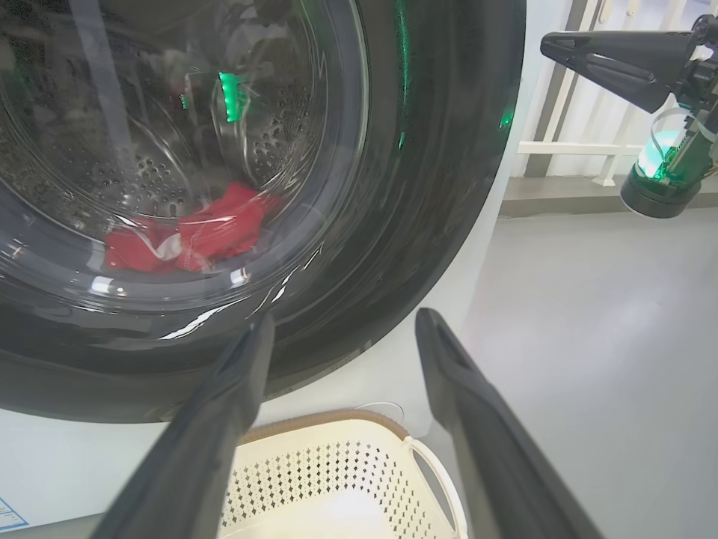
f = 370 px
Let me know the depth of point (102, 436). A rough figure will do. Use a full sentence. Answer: The distance between the lens and point (102, 436) is 0.34 m.
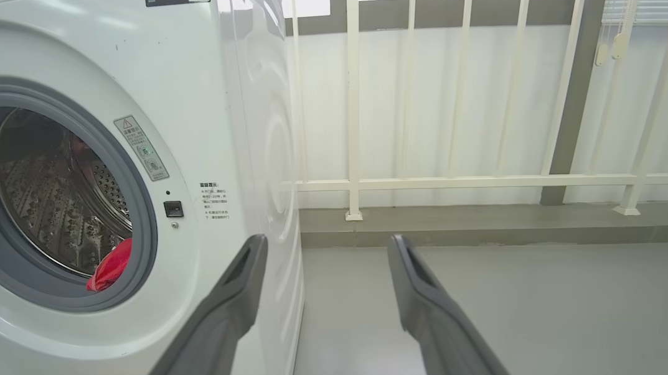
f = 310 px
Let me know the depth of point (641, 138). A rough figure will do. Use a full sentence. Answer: The distance between the lens and point (641, 138) is 1.14 m.
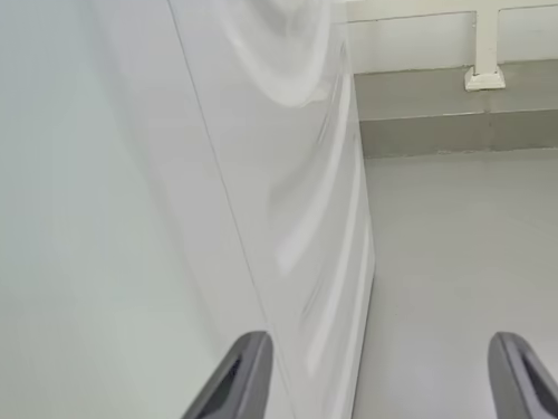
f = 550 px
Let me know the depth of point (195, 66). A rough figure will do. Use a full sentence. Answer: The distance between the lens and point (195, 66) is 0.22 m.
